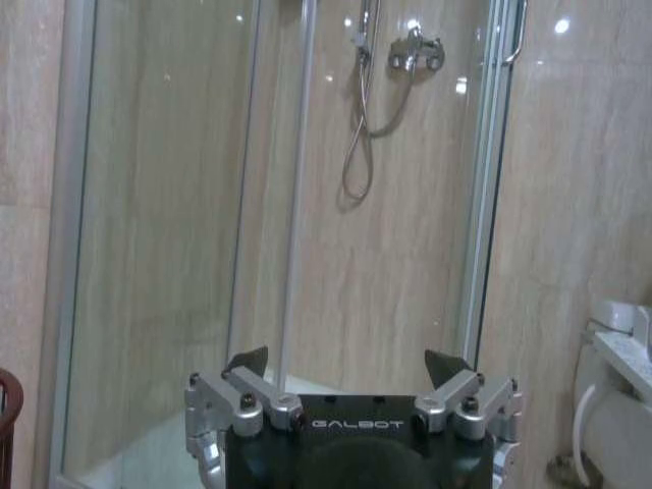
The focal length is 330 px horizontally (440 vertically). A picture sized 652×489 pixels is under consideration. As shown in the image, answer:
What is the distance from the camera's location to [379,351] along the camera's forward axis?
4.304 feet

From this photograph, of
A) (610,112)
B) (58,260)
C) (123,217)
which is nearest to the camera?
(58,260)

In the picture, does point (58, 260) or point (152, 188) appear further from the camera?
point (152, 188)

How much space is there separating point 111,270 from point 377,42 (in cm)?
113.6

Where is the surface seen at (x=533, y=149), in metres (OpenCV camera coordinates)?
(0.726, -0.259, 1.213)

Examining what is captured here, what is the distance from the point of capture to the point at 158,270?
728 mm

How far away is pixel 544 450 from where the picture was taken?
1167 mm

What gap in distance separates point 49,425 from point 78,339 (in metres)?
0.14

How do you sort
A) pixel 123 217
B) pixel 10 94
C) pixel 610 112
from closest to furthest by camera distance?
pixel 10 94, pixel 123 217, pixel 610 112

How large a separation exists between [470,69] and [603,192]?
22.13 inches

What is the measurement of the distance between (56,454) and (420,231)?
1.15m

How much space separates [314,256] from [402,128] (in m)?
0.52

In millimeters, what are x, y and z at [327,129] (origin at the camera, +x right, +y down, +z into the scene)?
(-25, -359, 1395)

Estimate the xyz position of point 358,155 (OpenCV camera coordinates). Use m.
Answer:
(0.100, -0.272, 1.361)

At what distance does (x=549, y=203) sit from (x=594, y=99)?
12.10 inches

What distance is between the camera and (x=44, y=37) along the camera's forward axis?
1.933 feet

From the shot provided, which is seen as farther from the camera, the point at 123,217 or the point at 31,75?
the point at 123,217

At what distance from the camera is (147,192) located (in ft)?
2.41

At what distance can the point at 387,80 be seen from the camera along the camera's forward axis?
1.34m

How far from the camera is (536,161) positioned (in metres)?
1.21

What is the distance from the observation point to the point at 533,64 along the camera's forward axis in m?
1.22

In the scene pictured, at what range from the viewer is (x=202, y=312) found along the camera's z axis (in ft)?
2.40

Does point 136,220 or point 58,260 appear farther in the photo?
point 136,220
